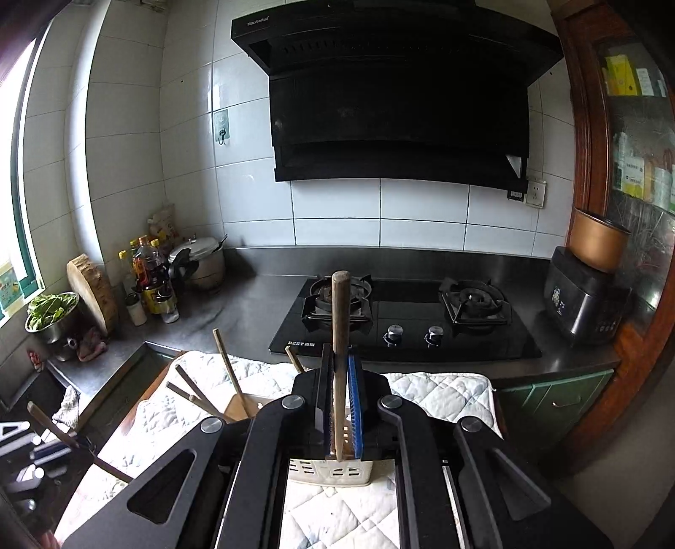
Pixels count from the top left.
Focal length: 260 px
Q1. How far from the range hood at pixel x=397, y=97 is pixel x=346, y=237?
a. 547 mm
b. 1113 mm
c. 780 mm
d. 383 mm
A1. a. 547 mm

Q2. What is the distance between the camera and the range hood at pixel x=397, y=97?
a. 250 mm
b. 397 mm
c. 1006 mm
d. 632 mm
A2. d. 632 mm

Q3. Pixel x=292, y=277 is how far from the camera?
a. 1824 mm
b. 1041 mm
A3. b. 1041 mm

